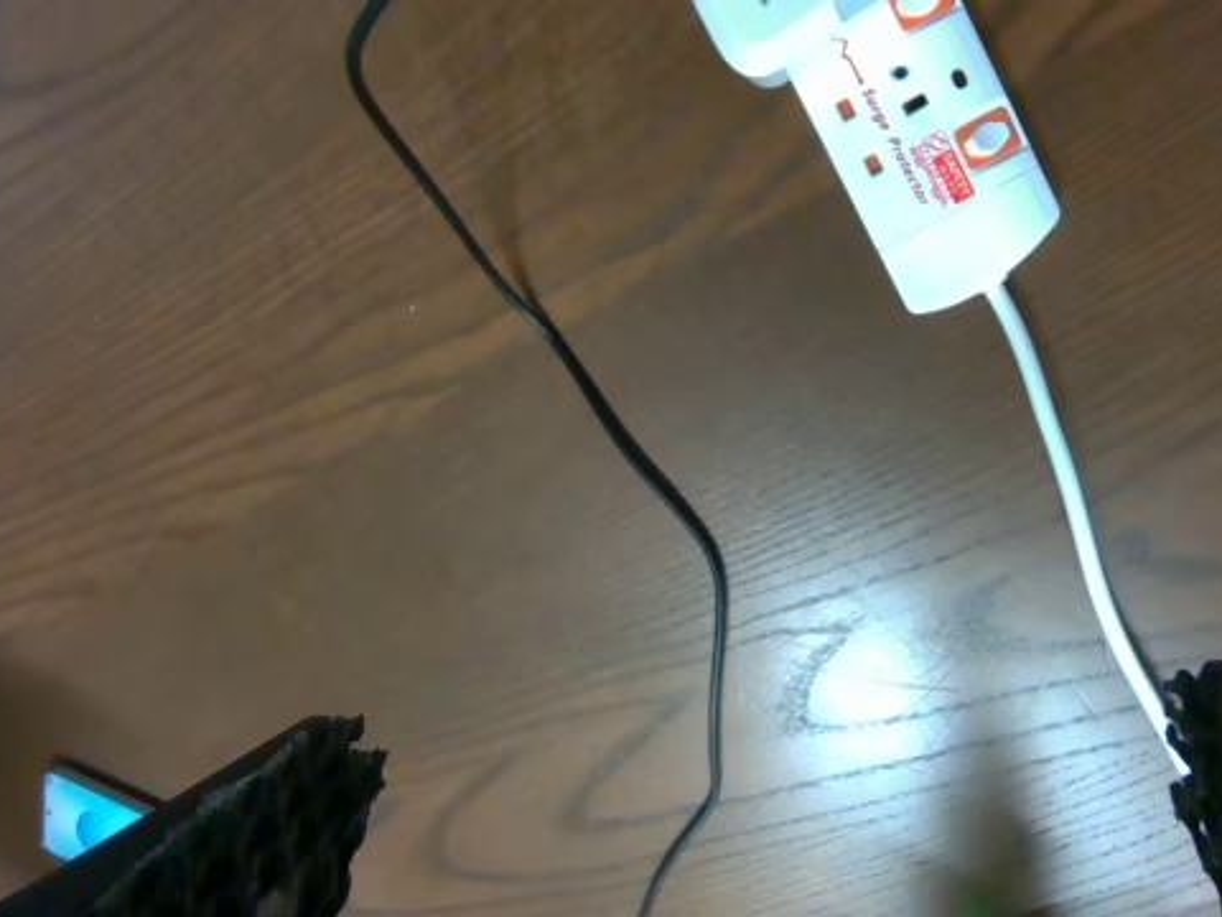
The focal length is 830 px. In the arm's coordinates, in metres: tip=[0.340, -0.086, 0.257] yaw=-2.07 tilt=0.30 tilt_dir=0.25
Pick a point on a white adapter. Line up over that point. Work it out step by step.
White adapter: at (884, 59)
Going straight down, the gripper lands at: (872, 410)
Error right in the image ≈ 0.000 m
Error up in the image ≈ 0.131 m
Image right, in the arm's axes = (cos(yaw), sin(yaw)) = (cos(-2.07), sin(-2.07)) = (-0.479, -0.878)
Image up, in the arm's axes = (-sin(yaw), cos(yaw)) = (0.878, -0.479)
Move = error right * image right + error up * image up = 0.000 * (-0.479, -0.878) + 0.131 * (0.878, -0.479) = (0.115, -0.063) m
Target = tip + move = (0.340, -0.086) + (0.115, -0.063) = (0.455, -0.149) m
Distance to move = sqrt(0.115^2 + (-0.063)^2) = 0.131 m
Already lined up (within 0.02 m)? 0.131 >= 0.02, so no
